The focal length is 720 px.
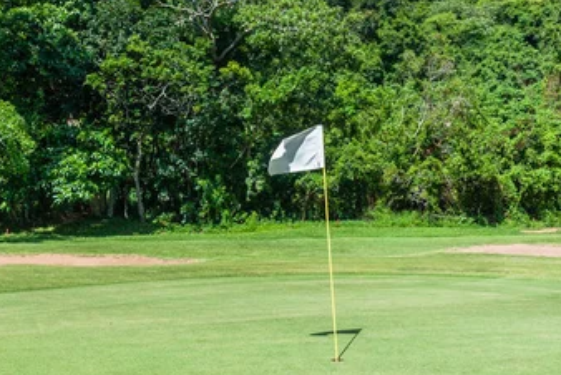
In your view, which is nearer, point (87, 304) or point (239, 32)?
point (87, 304)

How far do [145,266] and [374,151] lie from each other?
14.2 meters

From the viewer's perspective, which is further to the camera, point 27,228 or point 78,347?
point 27,228

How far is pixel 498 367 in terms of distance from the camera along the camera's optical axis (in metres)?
7.01

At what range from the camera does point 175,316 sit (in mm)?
10010

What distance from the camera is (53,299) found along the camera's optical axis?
39.8 feet

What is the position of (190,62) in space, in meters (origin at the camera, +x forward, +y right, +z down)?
(28.09, -3.57, -4.96)

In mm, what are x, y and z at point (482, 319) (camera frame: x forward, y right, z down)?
(9604, 2684, 1751)

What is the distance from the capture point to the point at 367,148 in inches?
1184

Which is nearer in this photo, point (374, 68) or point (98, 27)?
point (98, 27)

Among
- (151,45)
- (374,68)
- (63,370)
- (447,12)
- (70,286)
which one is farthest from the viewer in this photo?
(447,12)

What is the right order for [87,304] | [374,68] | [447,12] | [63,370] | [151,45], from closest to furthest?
1. [63,370]
2. [87,304]
3. [151,45]
4. [374,68]
5. [447,12]

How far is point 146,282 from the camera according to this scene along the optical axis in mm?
14289

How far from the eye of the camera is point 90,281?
14922 millimetres

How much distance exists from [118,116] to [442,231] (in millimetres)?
13204

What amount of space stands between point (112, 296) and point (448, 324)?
5.92 m

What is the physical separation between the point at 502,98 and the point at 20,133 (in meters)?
29.6

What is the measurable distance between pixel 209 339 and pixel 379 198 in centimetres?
2275

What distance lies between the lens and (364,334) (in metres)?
8.74

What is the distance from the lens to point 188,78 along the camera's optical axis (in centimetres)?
2773

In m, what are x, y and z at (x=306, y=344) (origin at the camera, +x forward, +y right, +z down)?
(8.08, 0.29, 1.75)

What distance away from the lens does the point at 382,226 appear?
27847 millimetres

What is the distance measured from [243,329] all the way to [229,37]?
2397 centimetres
